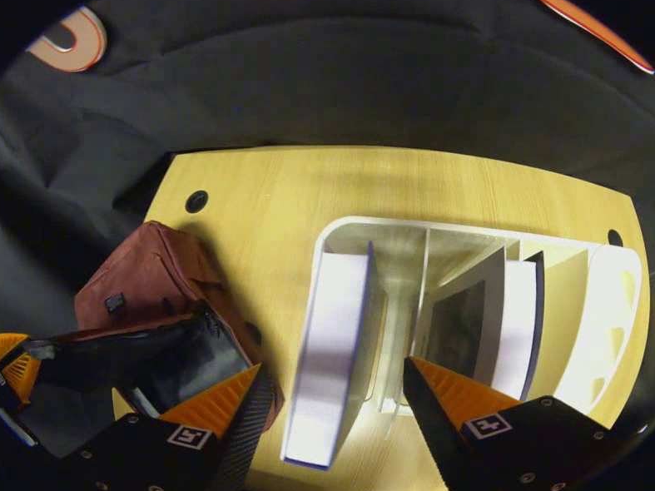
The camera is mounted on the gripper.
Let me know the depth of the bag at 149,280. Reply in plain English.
About 12.7in.
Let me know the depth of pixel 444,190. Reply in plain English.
About 15.9in.
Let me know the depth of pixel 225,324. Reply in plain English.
About 12.1in.
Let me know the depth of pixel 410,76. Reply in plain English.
About 9.0in.
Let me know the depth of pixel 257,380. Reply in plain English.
About 4.9in.
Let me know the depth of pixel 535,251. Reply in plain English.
About 7.9in.
